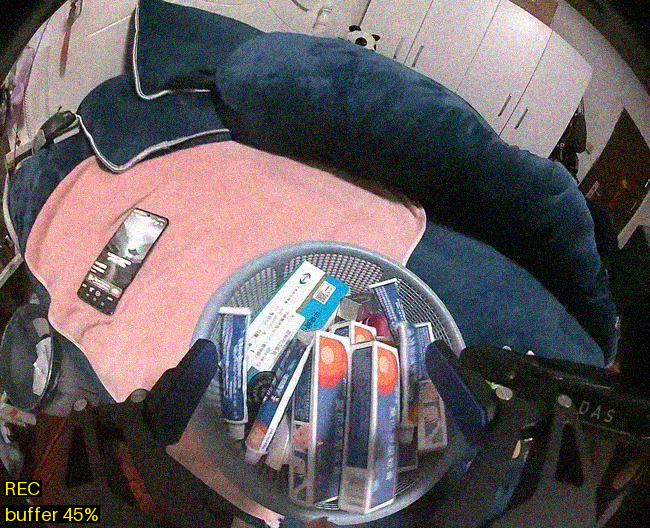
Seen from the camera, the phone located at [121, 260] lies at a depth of 9 inches.
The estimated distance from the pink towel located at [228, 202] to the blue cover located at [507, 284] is 24 inches.
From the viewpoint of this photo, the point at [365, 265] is 10 inches away.
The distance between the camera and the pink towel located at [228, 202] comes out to 14 inches.
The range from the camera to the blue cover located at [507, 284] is 19 inches.
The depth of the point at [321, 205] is 17 inches.
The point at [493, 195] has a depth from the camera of 17 inches.
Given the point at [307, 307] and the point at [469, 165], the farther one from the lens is the point at [469, 165].
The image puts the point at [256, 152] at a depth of 19 inches.
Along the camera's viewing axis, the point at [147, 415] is 2 inches out.
